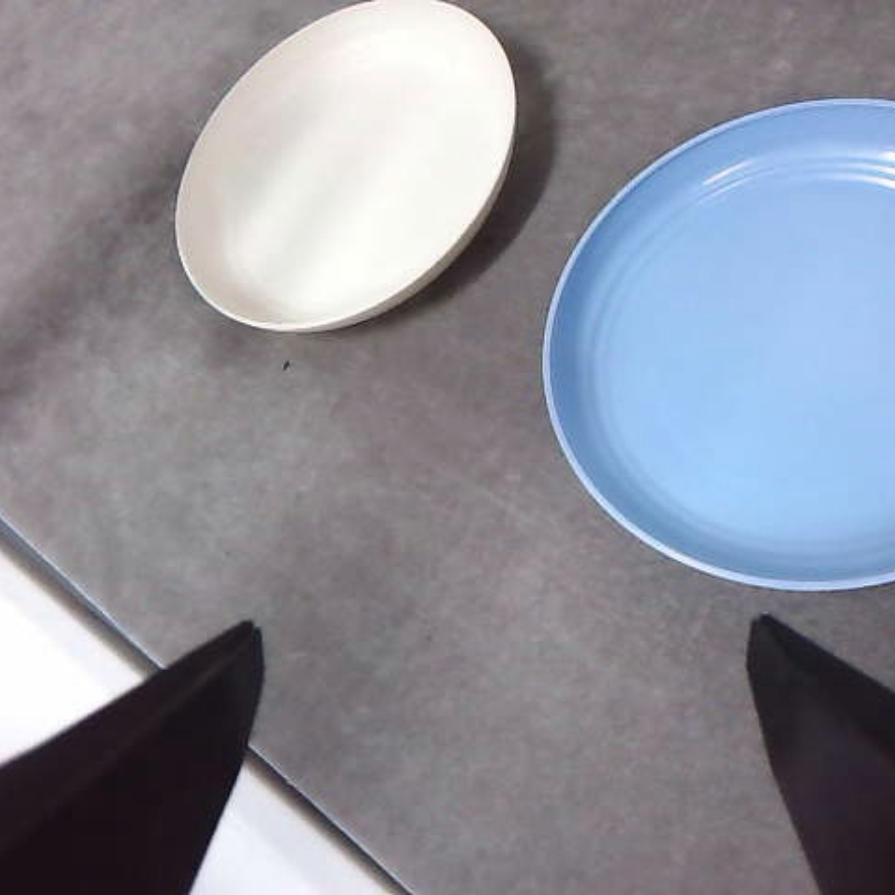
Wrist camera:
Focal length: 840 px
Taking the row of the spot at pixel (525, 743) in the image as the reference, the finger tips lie above it.
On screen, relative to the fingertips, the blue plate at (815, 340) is higher.
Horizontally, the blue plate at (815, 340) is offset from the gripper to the right.
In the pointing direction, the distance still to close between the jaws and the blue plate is 220 mm.
